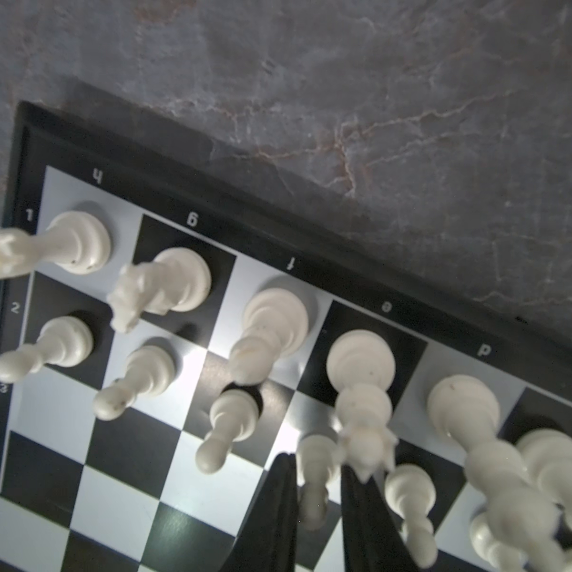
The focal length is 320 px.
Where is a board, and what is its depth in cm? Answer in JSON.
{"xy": [67, 471], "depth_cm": 12.3}
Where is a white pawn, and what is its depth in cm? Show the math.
Position in the image: (318, 465)
Edge pixels: (316, 434), (319, 526)
Size in the image = √((319 − 316)² + (526 − 434)²) = 92 px
True size ≈ 2.6 cm
Depth = focal length × true size / size in the image = 320 × 2.6 / 92 = 9.0 cm
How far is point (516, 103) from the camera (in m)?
0.095
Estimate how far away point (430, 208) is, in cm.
10.4
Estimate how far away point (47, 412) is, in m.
0.118
